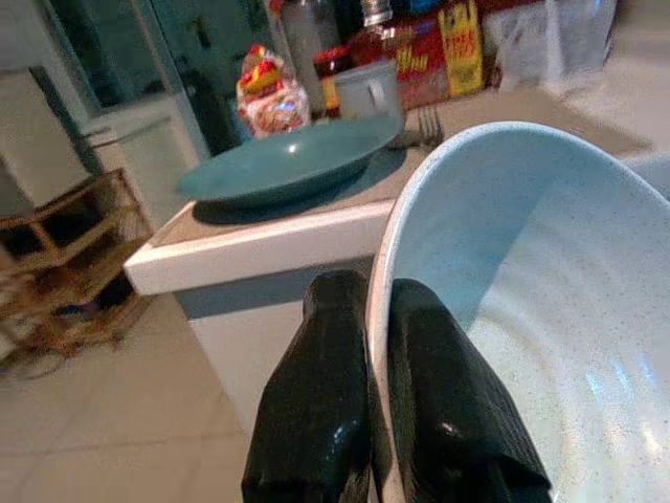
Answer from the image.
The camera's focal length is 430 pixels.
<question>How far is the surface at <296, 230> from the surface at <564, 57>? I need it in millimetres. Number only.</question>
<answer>462</answer>
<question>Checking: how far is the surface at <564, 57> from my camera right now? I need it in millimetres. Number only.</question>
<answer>556</answer>
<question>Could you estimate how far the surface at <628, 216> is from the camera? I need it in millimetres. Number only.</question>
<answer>147</answer>
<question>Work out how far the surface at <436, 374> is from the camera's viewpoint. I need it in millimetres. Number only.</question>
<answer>62</answer>
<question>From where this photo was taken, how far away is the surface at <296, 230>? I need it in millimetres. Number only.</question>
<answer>338</answer>
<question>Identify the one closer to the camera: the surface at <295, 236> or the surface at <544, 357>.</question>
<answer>surface at <544, 357></answer>
